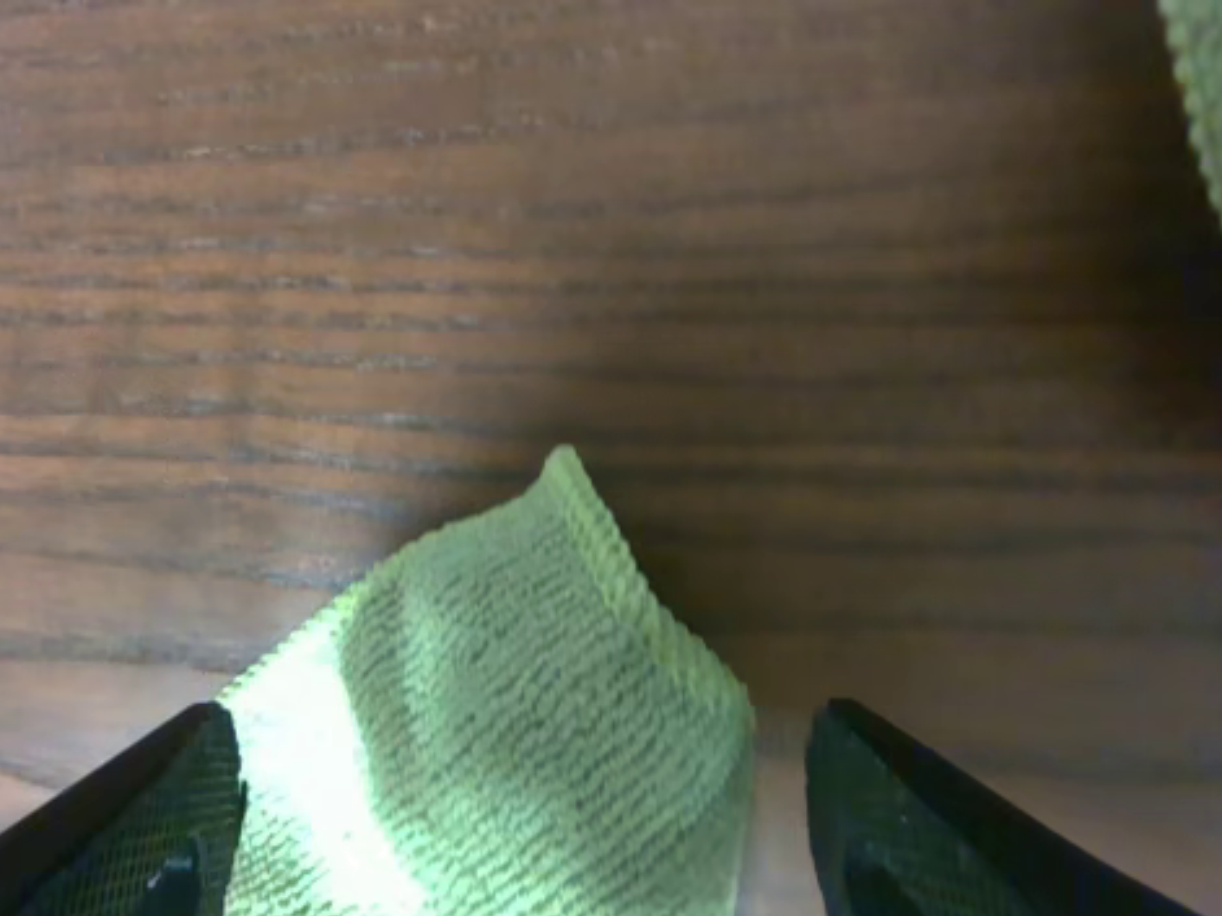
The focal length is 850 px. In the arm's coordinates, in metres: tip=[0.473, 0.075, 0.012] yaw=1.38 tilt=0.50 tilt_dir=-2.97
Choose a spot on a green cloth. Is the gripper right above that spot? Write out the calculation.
Green cloth: at (494, 717)
Where the gripper would land: (527, 742)
Error right in the picture ≈ -0.004 m
Error up in the picture ≈ 0.002 m
Picture right, in the arm's axes = (cos(yaw), sin(yaw)) = (cos(1.38), sin(1.38)) = (0.190, 0.982)
Picture up, in the arm's axes = (-sin(yaw), cos(yaw)) = (-0.982, 0.190)
Move = error right × picture right + error up × picture up = -0.004 × (0.190, 0.982) + 0.002 × (-0.982, 0.190) = (-0.003, -0.004) m
Goal = tip + move = (0.473, 0.075) + (-0.003, -0.004) = (0.470, 0.071) m
Distance to move = √((-0.003)² + (-0.004)²) = 0.005 m
Lined up (within 0.02 m)? 0.005 < 0.02, so yes
